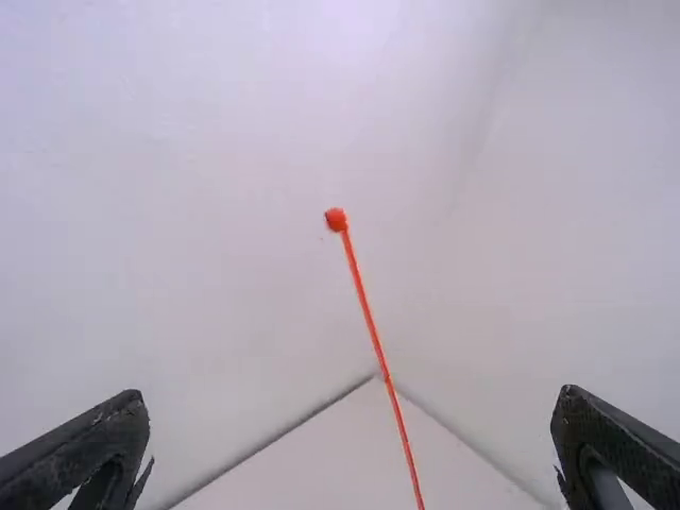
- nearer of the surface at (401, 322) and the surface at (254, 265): the surface at (254, 265)
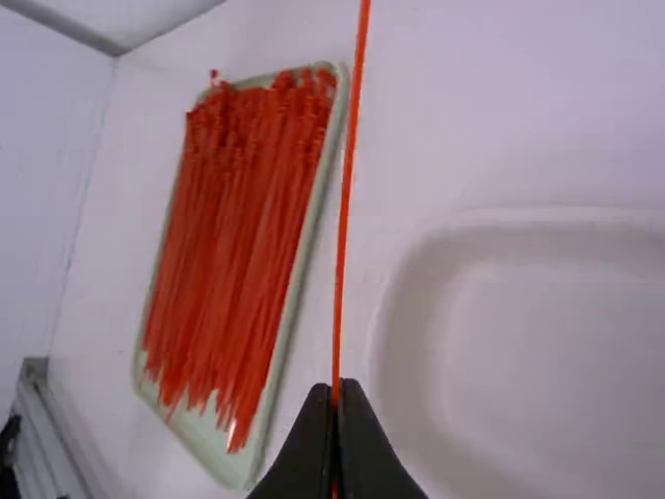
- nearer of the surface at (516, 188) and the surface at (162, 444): the surface at (516, 188)
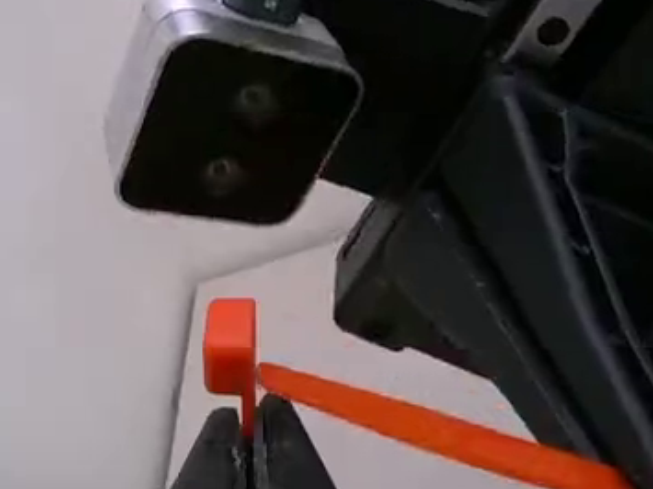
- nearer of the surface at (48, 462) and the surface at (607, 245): the surface at (607, 245)
